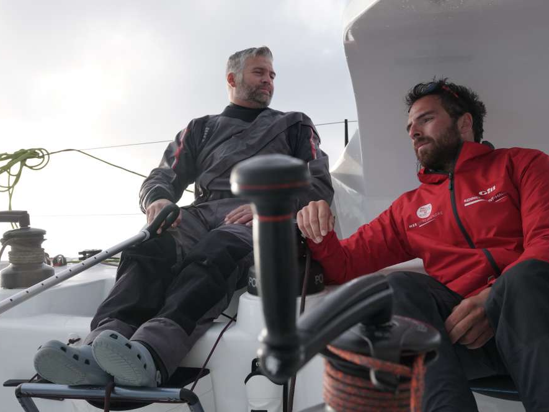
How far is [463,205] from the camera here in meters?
1.20

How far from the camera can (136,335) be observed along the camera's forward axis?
1044mm

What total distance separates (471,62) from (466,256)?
2.33 ft

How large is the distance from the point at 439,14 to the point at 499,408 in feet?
3.20

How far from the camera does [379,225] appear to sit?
1.34 m

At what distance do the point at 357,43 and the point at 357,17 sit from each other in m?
0.10

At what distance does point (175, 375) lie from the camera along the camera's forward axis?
1.12 meters

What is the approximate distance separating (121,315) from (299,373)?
0.42 m

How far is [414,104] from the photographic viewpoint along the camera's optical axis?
56.0 inches

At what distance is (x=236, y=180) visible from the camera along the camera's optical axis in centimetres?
30

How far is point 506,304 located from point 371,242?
1.75 feet

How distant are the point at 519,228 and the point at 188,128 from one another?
3.68 feet

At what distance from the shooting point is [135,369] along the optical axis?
3.14 feet

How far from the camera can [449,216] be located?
3.97 feet

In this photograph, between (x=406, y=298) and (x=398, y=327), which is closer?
(x=398, y=327)

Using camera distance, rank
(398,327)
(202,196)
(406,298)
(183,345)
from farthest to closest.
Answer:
(202,196)
(183,345)
(406,298)
(398,327)

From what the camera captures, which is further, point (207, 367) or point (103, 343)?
point (207, 367)

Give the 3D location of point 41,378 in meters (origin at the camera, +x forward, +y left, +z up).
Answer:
(1.12, 0.49, -0.36)

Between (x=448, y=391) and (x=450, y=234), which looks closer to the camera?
(x=448, y=391)

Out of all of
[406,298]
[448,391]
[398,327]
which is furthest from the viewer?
[406,298]

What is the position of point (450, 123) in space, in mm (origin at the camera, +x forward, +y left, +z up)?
(1385, -456, 214)

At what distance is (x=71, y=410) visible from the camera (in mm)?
1237

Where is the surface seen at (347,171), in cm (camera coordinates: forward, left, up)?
(195, -27, 13)
